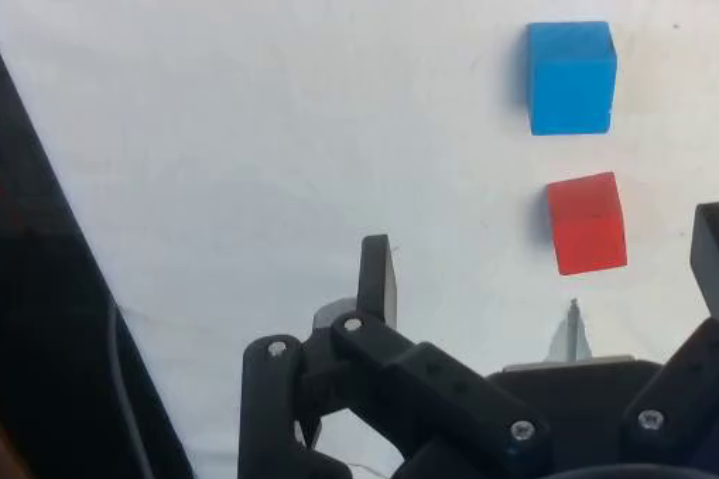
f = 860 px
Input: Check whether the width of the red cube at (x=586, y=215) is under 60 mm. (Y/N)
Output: Y
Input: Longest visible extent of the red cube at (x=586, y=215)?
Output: 66 mm, roughly.
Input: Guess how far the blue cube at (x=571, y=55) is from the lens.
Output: It's roughly 511 mm from the lens.
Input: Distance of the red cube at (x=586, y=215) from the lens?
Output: That's 592 mm.
